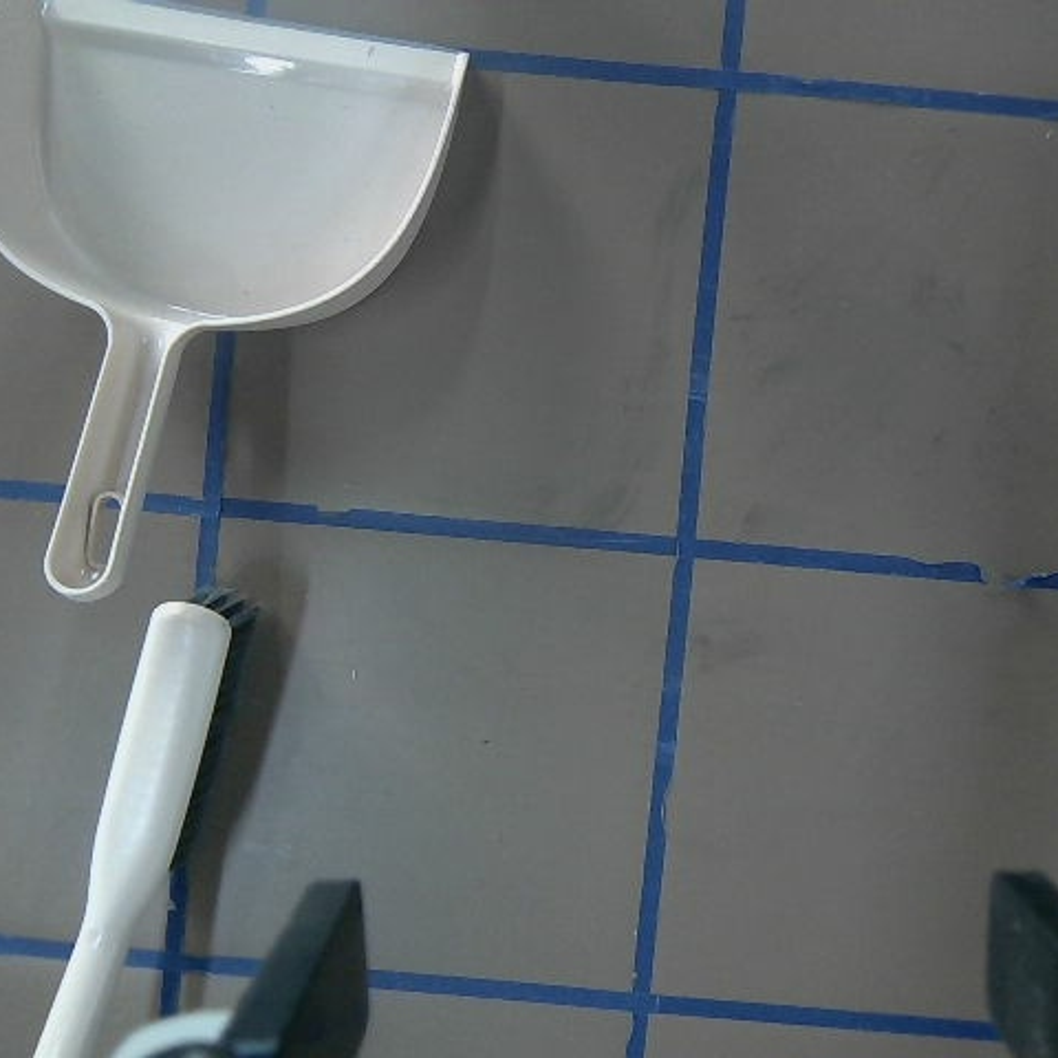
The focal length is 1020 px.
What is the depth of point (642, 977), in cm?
52.8
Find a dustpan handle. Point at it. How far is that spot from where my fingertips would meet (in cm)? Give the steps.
Where the fingertips would meet: pixel (672, 905), depth ≈ 16.0 cm
Dustpan handle: pixel (102, 497), depth ≈ 46.0 cm
Forward = object depth - fingertip depth = 46.0 - 16.0 = 30.0 cm
Right of the fingertips ≈ -23.7 cm
Down from the fingertips ≈ -7.1 cm
Straight-line distance = √(forward² + right² + down²) = √(30.0² + (-23.7)² + (-7.1)²) = 38.9 cm
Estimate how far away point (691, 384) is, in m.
0.520
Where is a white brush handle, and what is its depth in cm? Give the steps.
Pixel: (186, 640)
Opposite edges: (97, 826), (174, 846)
Apparent span = √((174 - 97)² + (846 - 826)²) = 80 px
Real span ≈ 3.6 cm
Depth = focal length × real span / apparent span = 1020 × 3.6 / 80 = 45.9 cm
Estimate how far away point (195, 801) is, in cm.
50.6
